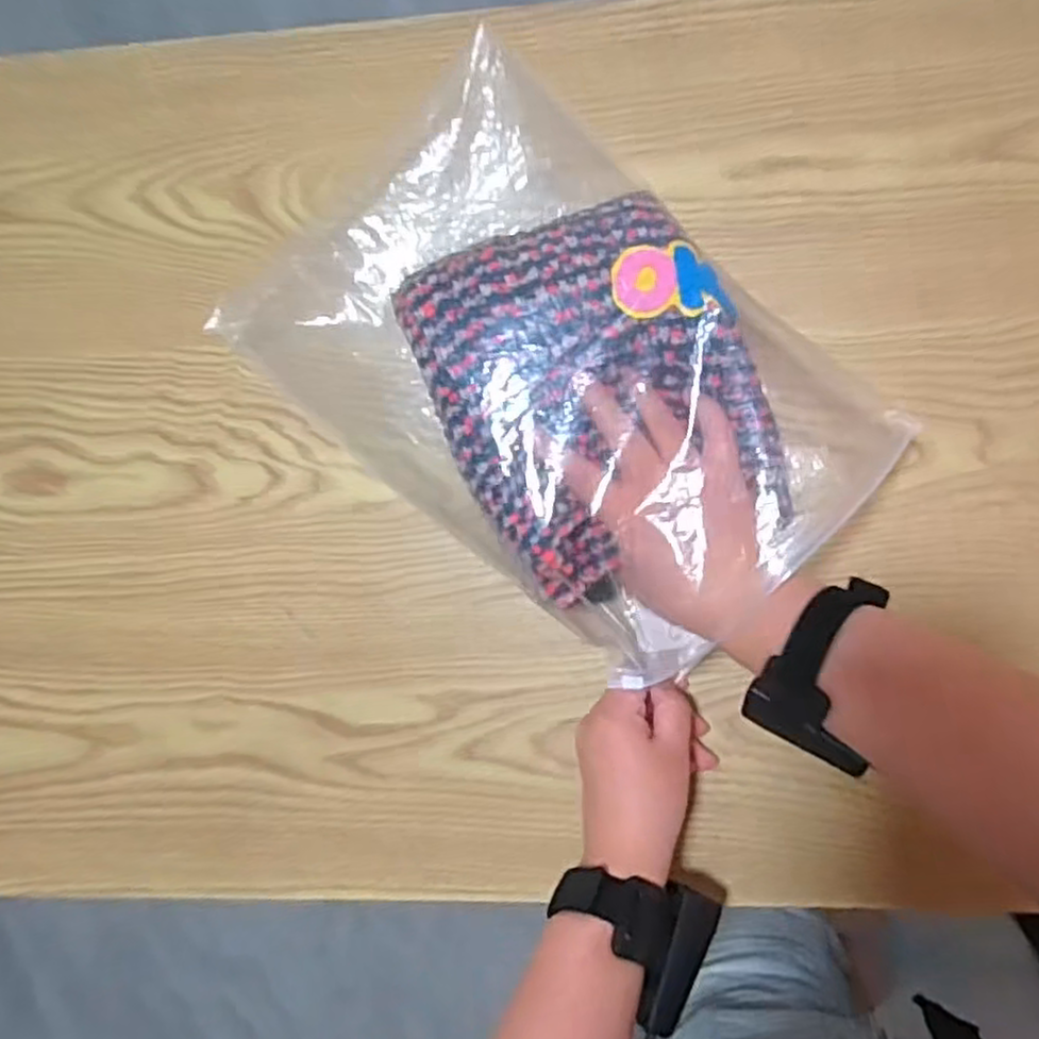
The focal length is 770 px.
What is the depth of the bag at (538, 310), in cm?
46.6
